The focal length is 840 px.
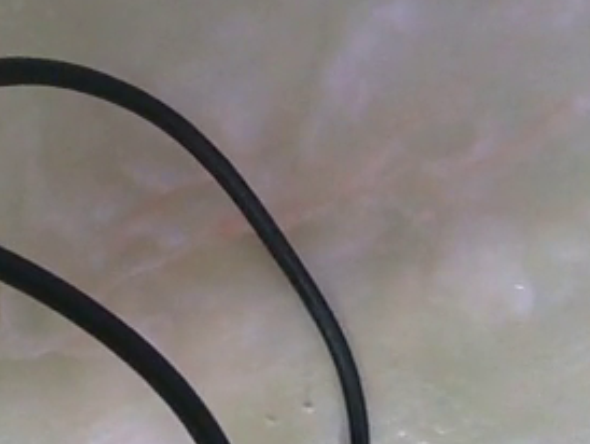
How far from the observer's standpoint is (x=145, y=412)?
0.130 meters

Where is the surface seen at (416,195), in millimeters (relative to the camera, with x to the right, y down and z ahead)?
(19, -4, 135)

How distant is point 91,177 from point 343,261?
4.1 cm

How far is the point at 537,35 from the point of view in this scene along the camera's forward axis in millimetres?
137

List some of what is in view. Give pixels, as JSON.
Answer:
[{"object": "black cable", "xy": [85, 80]}]

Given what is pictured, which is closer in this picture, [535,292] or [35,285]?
[35,285]

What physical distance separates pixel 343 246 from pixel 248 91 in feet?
0.093

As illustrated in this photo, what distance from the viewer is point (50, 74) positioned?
0.122 meters

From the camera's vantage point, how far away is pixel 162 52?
12.6 cm

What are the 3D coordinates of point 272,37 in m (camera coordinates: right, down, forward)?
(-0.004, -0.028, 0.129)

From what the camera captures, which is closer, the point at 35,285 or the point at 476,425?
the point at 35,285

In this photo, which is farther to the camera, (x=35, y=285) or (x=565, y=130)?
(x=565, y=130)

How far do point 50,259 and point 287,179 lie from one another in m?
0.038

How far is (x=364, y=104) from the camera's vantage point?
13.2 centimetres

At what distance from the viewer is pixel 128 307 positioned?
0.128m

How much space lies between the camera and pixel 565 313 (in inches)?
5.61

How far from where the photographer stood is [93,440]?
0.422ft

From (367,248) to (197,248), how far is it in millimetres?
27
